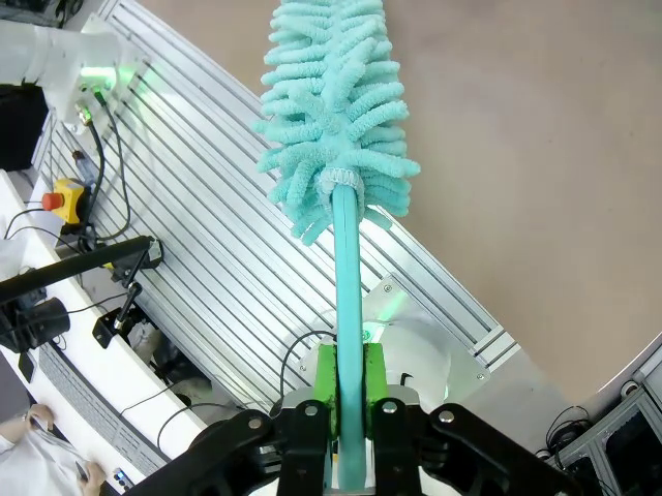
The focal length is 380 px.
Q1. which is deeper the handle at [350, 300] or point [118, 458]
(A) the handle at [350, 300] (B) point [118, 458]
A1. B

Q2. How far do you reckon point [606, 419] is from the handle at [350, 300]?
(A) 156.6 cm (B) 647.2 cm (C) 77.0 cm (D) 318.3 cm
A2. A

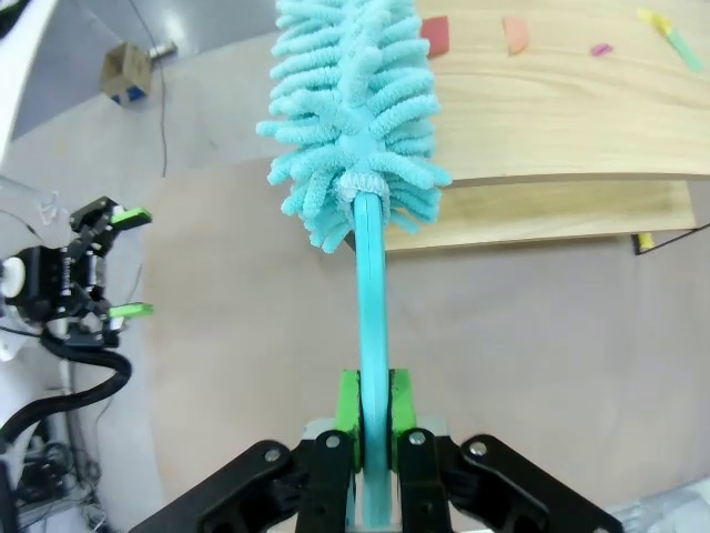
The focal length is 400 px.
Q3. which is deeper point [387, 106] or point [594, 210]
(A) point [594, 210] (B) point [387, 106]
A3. A

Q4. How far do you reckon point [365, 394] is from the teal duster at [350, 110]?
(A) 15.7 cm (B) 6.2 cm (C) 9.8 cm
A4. C

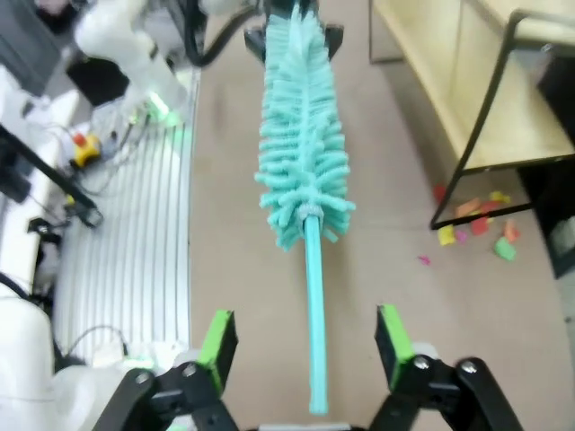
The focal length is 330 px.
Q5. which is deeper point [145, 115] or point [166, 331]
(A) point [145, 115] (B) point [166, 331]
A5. A

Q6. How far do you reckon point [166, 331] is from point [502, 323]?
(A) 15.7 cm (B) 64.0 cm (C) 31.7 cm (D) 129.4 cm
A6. B

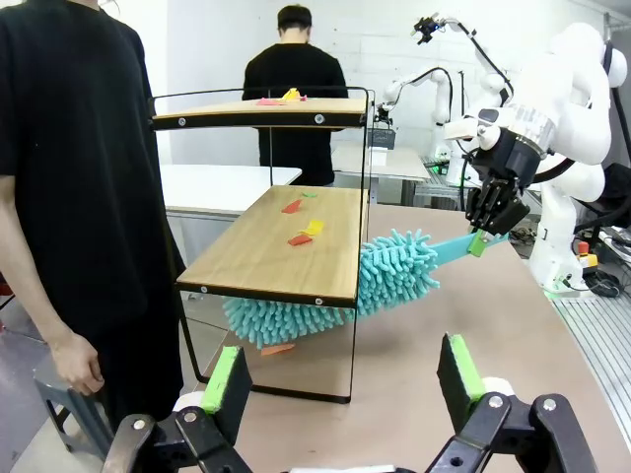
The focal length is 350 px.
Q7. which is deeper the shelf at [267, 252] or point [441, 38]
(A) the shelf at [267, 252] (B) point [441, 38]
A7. B

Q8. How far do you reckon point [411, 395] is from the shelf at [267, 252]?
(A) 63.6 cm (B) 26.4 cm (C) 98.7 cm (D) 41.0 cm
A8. B

